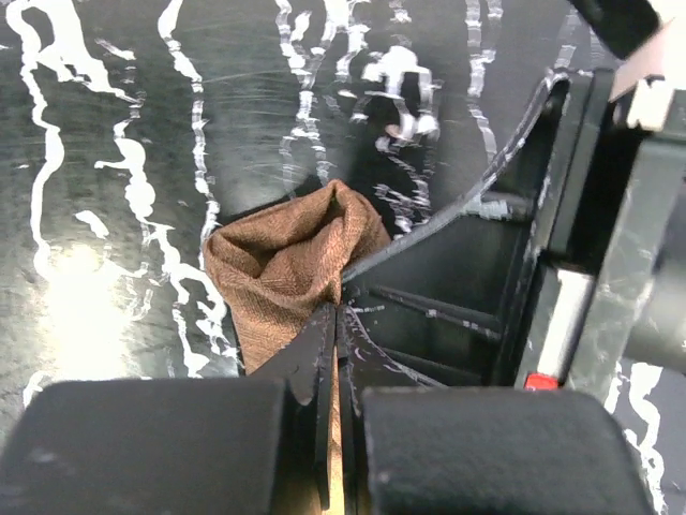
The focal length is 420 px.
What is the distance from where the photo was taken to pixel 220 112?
16.5 cm

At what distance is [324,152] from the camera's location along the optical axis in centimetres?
18.1

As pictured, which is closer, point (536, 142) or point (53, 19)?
point (536, 142)

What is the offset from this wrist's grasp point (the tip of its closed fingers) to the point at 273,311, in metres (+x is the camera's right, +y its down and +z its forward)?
(-0.025, -0.001, 0.007)

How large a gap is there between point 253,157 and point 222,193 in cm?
2.0

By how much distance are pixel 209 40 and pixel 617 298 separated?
162mm

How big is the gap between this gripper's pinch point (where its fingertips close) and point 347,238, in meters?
0.028

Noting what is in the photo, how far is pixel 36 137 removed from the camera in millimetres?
146

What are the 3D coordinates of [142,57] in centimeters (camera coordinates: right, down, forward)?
(-7.5, -7.5, 15.3)

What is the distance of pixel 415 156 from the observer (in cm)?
19.6

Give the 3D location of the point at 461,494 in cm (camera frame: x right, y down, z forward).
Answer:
(0.8, 1.6, 2.9)

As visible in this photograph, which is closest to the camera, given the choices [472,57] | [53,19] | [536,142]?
[536,142]

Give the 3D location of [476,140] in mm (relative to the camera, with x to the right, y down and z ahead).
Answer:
(65, -60, 206)

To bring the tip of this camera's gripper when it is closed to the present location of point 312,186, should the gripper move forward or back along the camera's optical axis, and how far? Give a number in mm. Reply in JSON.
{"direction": "forward", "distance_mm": 32}

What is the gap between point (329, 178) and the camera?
0.184m

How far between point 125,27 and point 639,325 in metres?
0.192

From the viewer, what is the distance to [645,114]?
0.299 feet

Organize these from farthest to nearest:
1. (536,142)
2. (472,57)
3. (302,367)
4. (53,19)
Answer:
(472,57), (53,19), (536,142), (302,367)

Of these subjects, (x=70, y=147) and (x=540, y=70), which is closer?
(x=70, y=147)

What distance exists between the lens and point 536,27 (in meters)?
0.207

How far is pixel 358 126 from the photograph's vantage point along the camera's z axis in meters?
0.184

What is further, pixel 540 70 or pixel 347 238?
pixel 540 70

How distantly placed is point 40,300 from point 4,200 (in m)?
0.038

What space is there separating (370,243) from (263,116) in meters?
0.069

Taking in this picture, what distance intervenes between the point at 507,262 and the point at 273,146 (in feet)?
0.340

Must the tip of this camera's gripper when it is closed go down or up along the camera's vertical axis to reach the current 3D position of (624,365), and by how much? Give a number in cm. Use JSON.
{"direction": "down", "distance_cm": 4.8}

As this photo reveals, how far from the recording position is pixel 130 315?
16.5 centimetres
